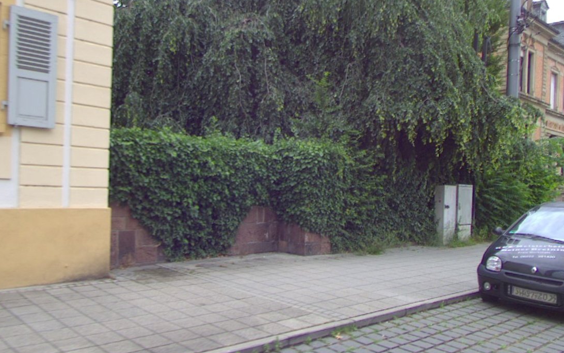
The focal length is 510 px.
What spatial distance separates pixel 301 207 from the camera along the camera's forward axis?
31.2 feet

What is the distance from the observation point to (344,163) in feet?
33.1

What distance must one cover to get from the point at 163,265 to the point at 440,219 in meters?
7.64

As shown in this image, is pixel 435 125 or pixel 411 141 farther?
pixel 411 141

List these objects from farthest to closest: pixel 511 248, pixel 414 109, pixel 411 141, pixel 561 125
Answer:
pixel 561 125 → pixel 411 141 → pixel 414 109 → pixel 511 248

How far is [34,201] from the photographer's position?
234 inches

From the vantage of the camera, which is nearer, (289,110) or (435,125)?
(435,125)

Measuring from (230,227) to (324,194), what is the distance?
76.2 inches

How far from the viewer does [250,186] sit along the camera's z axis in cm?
924

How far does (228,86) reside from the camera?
1090cm

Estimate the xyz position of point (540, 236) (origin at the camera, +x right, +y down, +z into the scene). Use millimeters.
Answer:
(4011, 921, 8446)

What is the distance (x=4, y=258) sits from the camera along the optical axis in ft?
18.6

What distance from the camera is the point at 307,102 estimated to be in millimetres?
11334

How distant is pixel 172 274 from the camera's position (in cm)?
717

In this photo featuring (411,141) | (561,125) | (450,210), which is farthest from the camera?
(561,125)

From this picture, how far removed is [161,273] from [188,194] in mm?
1442

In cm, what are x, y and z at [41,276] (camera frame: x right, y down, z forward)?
(-295, 117, 596)

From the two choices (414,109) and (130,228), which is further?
(414,109)

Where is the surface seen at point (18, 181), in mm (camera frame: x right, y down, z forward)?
(-3149, 50, 5834)

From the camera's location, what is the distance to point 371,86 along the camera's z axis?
37.2 feet

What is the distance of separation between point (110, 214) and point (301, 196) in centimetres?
365

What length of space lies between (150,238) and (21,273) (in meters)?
2.33

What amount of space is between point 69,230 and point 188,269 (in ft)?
6.65
